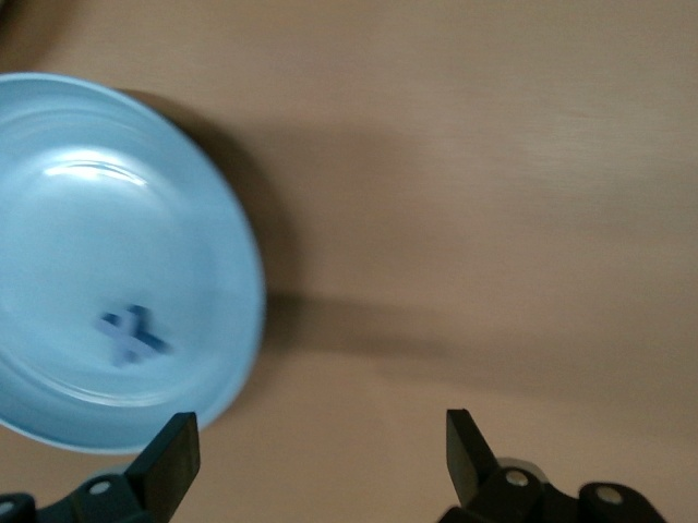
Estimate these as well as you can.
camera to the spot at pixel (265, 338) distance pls 231 millimeters.
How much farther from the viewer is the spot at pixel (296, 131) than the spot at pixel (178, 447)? About 73 millimeters further away.
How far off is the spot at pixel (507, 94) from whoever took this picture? Roughly 192 millimeters.
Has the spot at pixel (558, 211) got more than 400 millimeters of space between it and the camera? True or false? False.
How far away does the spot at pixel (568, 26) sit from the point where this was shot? It's 183 millimeters away.
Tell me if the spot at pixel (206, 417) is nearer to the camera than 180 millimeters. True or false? False.
